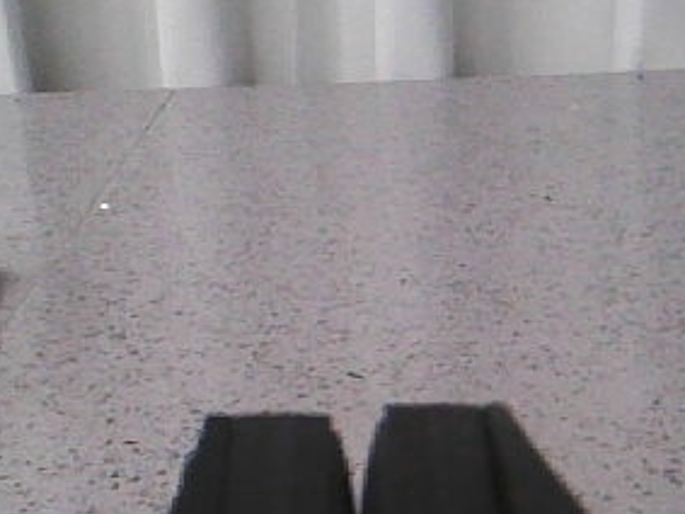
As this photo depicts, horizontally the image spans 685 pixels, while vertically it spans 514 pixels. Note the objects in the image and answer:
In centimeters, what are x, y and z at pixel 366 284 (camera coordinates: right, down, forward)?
(0.9, 1.0, 44.6)

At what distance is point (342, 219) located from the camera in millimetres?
507

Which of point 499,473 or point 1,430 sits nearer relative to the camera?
point 499,473

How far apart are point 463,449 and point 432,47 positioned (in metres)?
0.64

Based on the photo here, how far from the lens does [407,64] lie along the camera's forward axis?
2.357 ft

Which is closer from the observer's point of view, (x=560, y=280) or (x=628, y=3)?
(x=560, y=280)

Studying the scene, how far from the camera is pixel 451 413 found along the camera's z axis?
10.7 centimetres

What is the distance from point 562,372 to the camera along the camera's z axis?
383mm

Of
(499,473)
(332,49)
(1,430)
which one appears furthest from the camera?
(332,49)

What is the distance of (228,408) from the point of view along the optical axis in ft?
1.21

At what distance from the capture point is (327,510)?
8.9cm

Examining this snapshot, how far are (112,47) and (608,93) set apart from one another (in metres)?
0.31

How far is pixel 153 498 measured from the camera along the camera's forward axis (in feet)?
1.07

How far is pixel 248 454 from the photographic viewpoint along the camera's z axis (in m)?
0.10

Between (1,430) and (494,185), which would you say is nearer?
(1,430)

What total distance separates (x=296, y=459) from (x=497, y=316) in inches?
12.94

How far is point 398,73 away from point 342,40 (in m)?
0.04

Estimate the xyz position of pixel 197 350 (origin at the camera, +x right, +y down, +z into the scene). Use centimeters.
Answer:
(-4.9, 3.1, 40.3)

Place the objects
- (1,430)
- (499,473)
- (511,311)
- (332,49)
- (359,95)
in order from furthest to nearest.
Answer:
1. (332,49)
2. (359,95)
3. (511,311)
4. (1,430)
5. (499,473)

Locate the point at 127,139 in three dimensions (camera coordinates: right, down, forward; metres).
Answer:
(-0.113, -0.062, 0.623)

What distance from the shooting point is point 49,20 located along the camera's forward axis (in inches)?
28.91
